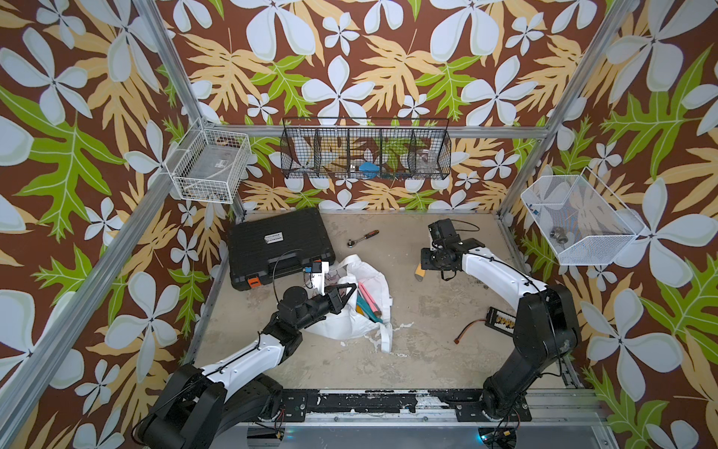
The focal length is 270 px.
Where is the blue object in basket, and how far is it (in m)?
(370, 170), 0.961 m
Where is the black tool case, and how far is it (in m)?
(263, 249), 1.022 m
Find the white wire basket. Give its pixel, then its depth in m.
(210, 164), 0.865 m
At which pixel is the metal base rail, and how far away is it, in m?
(318, 405), 0.765 m
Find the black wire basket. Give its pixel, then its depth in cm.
(319, 154), 100.5 cm
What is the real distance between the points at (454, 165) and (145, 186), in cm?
101.2
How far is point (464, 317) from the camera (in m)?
0.927
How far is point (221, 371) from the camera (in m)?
0.475
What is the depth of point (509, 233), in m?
1.221
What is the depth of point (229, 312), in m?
0.941
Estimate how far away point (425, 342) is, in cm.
87.6
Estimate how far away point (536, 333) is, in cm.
47.1
